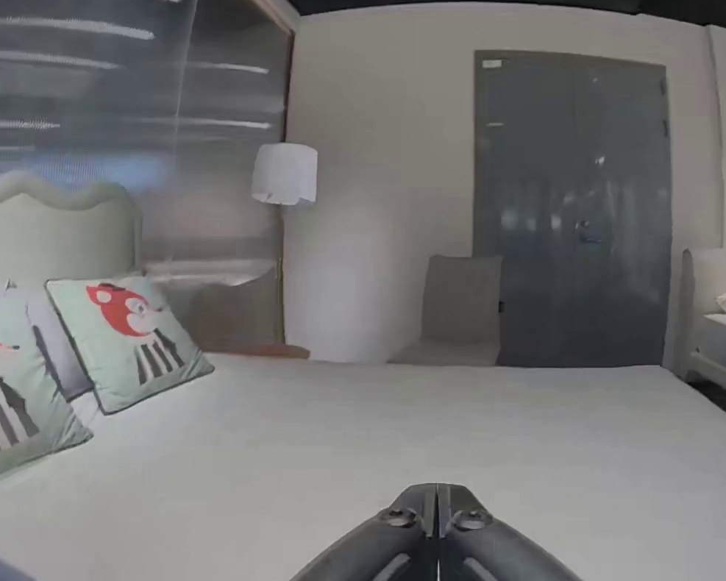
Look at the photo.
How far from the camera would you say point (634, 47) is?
2.27 m
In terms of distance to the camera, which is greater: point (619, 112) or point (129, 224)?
point (619, 112)
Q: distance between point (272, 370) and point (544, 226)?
2.10 m
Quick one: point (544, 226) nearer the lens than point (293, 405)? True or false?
false
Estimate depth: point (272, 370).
1.28 m
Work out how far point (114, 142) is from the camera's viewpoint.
1.49 m
